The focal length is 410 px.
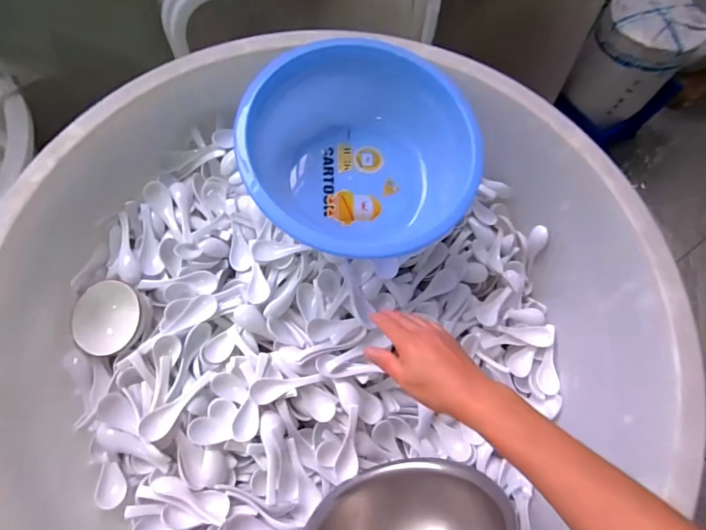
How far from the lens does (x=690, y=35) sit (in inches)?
40.57

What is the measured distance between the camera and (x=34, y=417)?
1.688 feet

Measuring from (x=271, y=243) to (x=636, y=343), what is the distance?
1.726ft

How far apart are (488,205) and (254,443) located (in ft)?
1.81

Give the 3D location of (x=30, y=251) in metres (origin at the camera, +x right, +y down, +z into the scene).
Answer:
(-0.408, -0.017, 0.514)

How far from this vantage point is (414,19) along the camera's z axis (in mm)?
917

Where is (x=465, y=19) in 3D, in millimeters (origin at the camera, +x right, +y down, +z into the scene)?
(352, -768, 1271)

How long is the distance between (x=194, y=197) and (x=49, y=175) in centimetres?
19.2

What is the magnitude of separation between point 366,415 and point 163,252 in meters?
0.39

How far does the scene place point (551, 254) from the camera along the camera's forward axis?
700mm

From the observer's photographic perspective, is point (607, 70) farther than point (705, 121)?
No

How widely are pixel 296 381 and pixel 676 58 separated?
1.22m

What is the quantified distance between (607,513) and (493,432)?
85 mm

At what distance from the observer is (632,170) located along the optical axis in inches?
55.92

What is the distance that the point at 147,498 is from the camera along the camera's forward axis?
529 mm

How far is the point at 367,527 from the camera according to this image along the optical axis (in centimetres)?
53.6

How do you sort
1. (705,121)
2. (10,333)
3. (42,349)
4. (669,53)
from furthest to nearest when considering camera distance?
(705,121) → (669,53) → (42,349) → (10,333)

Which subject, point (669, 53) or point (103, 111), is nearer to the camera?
point (103, 111)

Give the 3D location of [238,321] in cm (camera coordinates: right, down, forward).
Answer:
(-17.1, 8.5, 60.8)

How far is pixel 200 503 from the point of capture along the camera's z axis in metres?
0.54

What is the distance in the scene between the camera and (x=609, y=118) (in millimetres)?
1226

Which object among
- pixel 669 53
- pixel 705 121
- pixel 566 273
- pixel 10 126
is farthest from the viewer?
pixel 705 121
